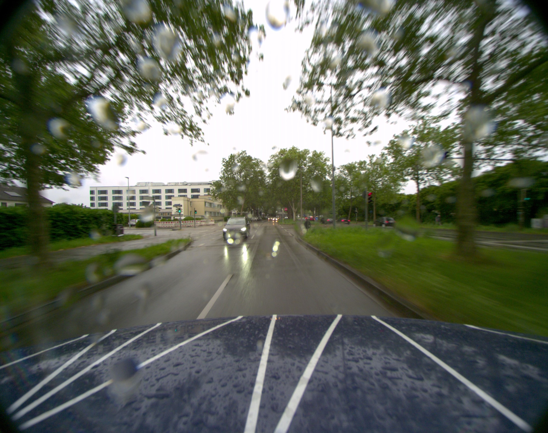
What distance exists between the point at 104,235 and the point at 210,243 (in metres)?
10.4

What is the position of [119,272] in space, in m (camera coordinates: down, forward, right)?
(1.58, 5.70, -4.62)

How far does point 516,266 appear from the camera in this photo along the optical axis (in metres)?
5.37

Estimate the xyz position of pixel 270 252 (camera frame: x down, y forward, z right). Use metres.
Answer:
(1.74, 9.78, -0.24)

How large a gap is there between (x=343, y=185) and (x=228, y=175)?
89.5 feet

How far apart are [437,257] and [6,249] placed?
800 inches

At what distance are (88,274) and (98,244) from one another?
9.27 metres

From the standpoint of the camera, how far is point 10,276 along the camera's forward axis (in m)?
5.38

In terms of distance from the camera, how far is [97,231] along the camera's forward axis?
1545 cm

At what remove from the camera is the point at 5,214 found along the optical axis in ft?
33.8

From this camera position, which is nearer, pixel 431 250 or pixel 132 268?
pixel 132 268

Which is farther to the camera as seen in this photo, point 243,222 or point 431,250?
point 243,222

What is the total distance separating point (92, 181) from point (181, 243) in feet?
17.3

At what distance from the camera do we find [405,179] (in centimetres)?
2798

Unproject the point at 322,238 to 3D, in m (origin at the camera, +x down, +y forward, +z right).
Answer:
(1.13, 11.15, 2.72)

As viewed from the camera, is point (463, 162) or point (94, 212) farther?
point (94, 212)

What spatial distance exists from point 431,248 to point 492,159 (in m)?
15.4

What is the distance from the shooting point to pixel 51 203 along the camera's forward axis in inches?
1929

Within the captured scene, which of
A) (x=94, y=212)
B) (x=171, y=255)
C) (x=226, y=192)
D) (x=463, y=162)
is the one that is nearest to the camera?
(x=463, y=162)

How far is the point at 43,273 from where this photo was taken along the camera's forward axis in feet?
16.4

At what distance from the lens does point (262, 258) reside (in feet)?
25.6

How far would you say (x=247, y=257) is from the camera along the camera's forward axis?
26.7ft

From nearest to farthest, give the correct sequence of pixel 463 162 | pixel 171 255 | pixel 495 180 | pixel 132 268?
pixel 463 162 < pixel 132 268 < pixel 171 255 < pixel 495 180
